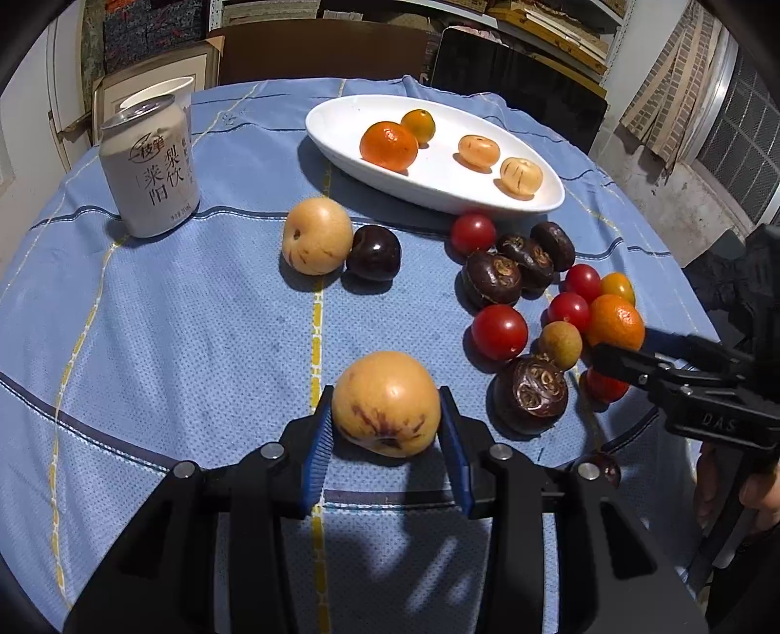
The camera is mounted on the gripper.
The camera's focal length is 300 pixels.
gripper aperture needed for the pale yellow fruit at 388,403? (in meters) about 0.038 m
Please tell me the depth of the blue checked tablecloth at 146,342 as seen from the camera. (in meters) about 0.120 m
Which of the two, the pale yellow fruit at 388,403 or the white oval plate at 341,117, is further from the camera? the white oval plate
